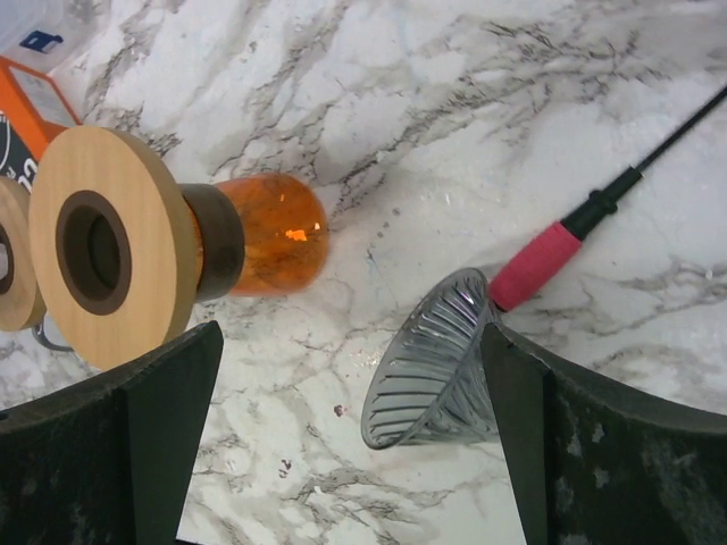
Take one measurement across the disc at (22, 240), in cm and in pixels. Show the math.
Actual span ≈ 10.4 cm
Edge pixels: (22, 187), (22, 328)
Apparent span = 328 - 187 = 141 px
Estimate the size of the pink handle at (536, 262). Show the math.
Actual span ≈ 5.2 cm
Edge pixels: (496, 303), (568, 231)
Apparent span = √((568 - 496)² + (303 - 231)²) = 102 px
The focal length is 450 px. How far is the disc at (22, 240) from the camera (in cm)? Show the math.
Depth = focal length · actual span / apparent span = 450 · 10.4 / 141 = 33.2 cm
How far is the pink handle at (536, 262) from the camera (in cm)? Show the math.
Depth = focal length · actual span / apparent span = 450 · 5.2 / 102 = 22.9 cm
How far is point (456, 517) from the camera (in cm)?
30.1
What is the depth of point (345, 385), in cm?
32.8
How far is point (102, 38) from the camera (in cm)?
40.2
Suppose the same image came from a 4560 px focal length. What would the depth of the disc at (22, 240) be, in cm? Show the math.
Depth = focal length · actual span / apparent span = 4560 · 10.4 / 141 = 336.3 cm
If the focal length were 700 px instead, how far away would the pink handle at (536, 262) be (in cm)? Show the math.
Depth = focal length · actual span / apparent span = 700 · 5.2 / 102 = 35.7 cm
